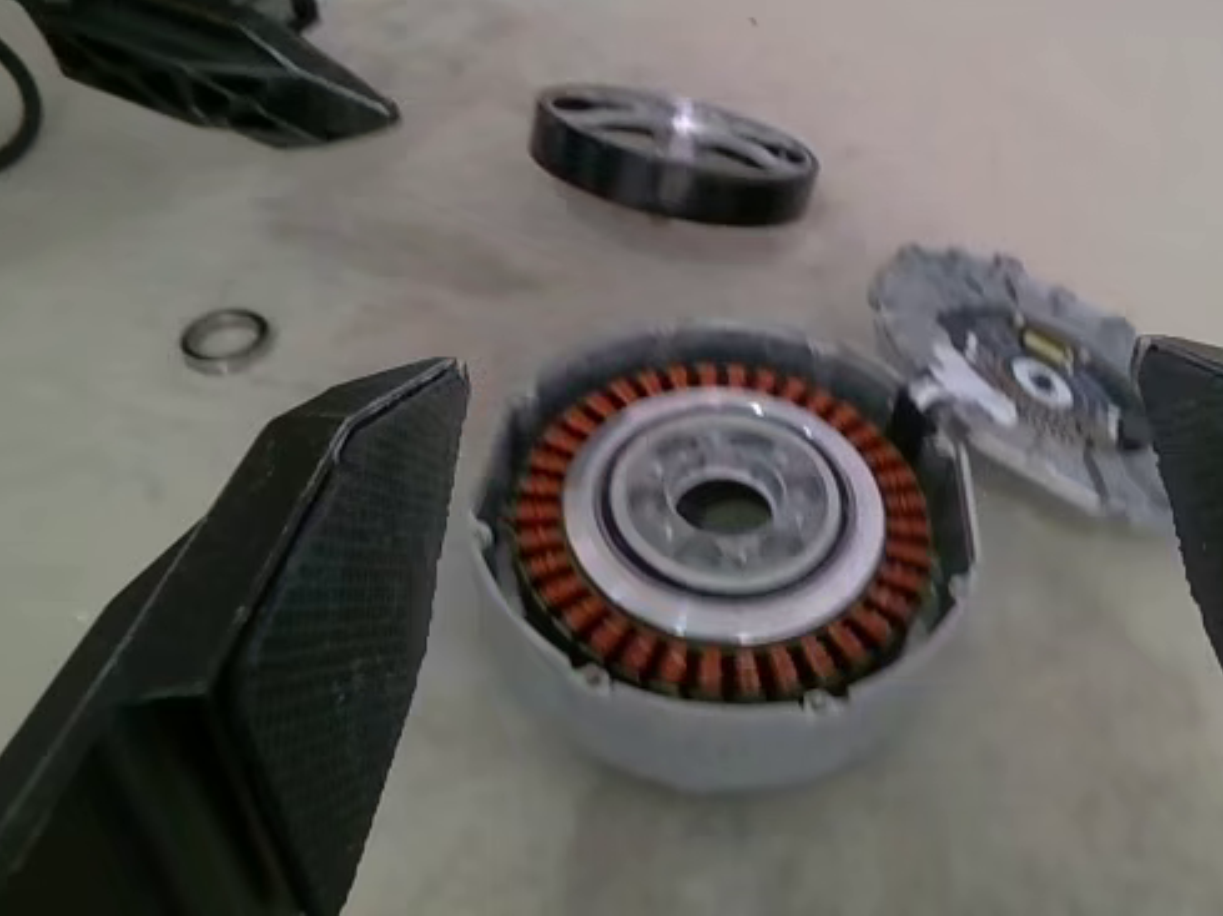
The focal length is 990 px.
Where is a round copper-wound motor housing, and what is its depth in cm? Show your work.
Position in the image: (740, 655)
Edge pixels: (475, 559), (974, 559)
Size in the image = 974 - 475 = 499 px
True size ≈ 7.2 cm
Depth = focal length · true size / size in the image = 990 · 7.2 / 499 = 14.3 cm
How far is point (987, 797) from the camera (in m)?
0.14
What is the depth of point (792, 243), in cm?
24.3
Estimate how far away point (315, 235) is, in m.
0.22
